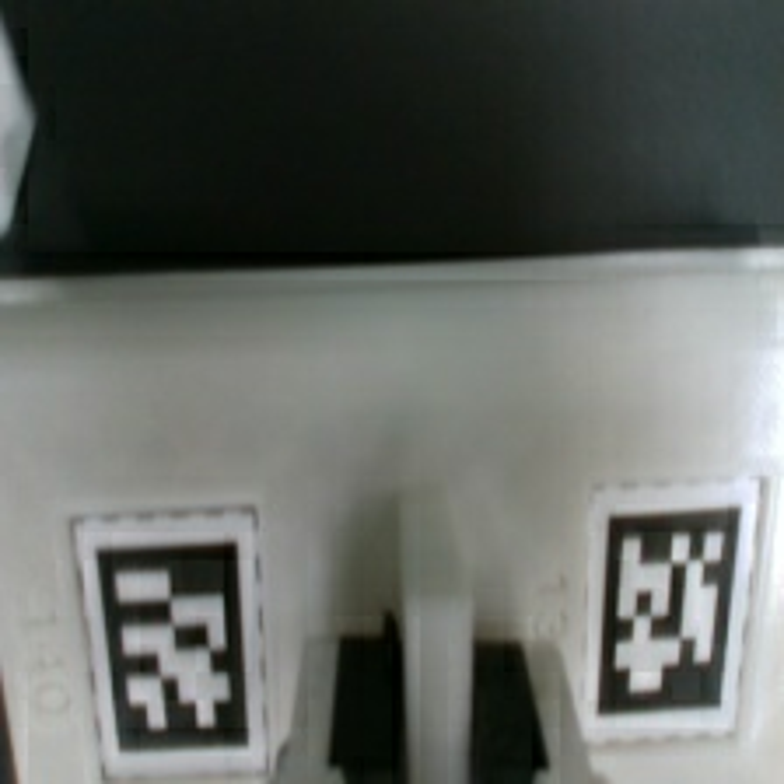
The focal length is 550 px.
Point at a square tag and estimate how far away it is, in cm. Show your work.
Pixel: (173, 607)
Edges: (93, 647), (260, 640)
Size in the image = √((260 − 93)² + (647 − 640)²) = 167 px
True size ≈ 2.5 cm
Distance from the camera = focal length × true size / size in the image = 550 × 2.5 / 167 = 8.2 cm
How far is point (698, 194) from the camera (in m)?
0.103
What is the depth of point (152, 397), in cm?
7.7
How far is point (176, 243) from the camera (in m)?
0.100
